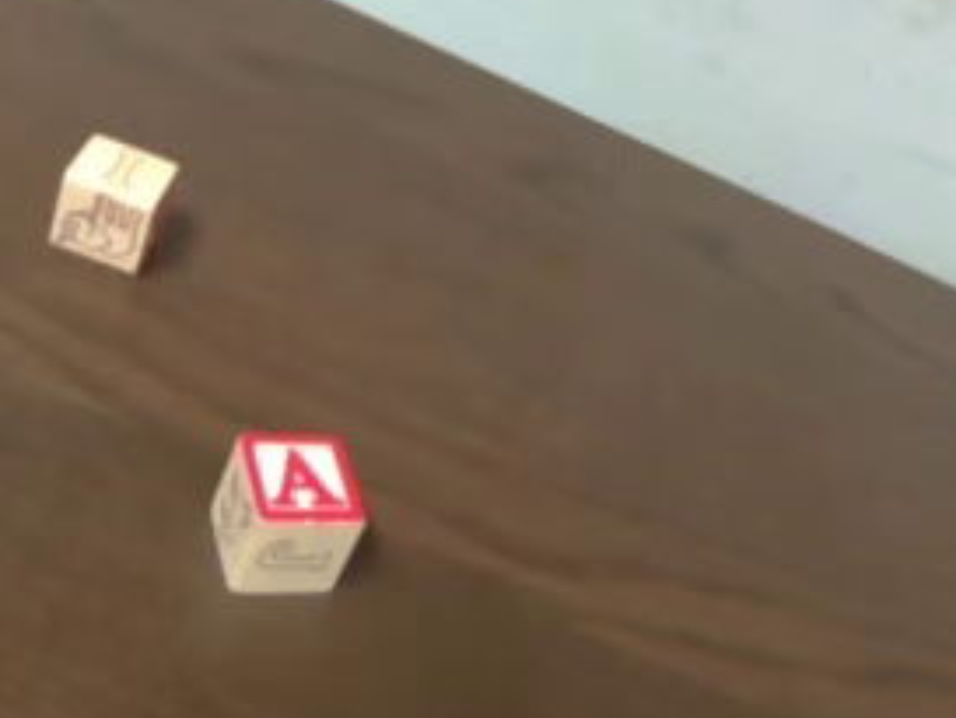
How far is the block at (288,495) from me, looking through this camera? A rough figure will do. Spell it out.
Answer: Twenty-nine centimetres.
How much is the width of the block at (288,495)? A rough figure will do. Spell it out.
Answer: Four centimetres.
